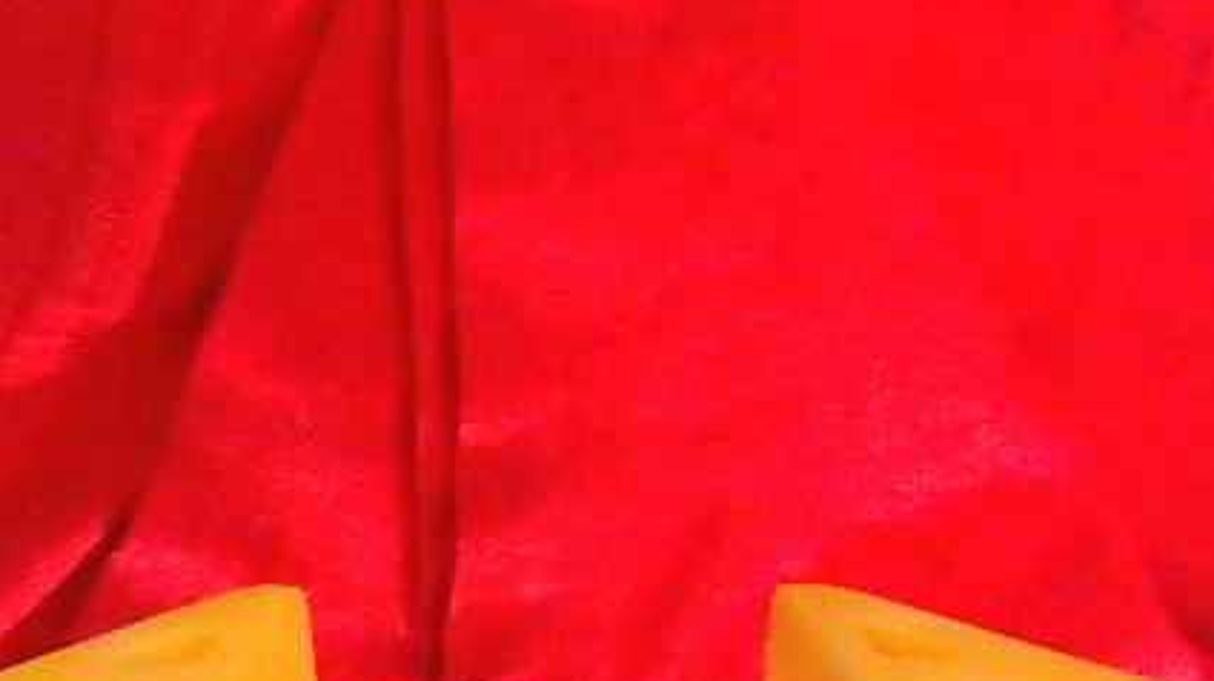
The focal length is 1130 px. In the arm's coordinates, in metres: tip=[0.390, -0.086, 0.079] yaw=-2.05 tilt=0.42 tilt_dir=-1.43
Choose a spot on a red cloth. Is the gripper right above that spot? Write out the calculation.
Red cloth: at (774, 104)
Where the gripper would land: (393, 416)
Error right in the picture ~ 0.050 m
Error up in the picture ~ 0.037 m
Picture right, in the arm's axes = (cos(yaw), sin(yaw)) = (cos(-2.05), sin(-2.05)) = (-0.461, -0.887)
Picture up, in the arm's axes = (-sin(yaw), cos(yaw)) = (0.887, -0.461)
Move = error right * picture right + error up * picture up = 0.050 * (-0.461, -0.887) + 0.037 * (0.887, -0.461) = (0.010, -0.061) m
Goal = tip + move = (0.390, -0.086) + (0.010, -0.061) = (0.400, -0.147) m
Distance to move = sqrt(0.010**2 + (-0.061)**2) = 0.062 m
Lined up (within 0.02 m)? 0.062 >= 0.02, so no
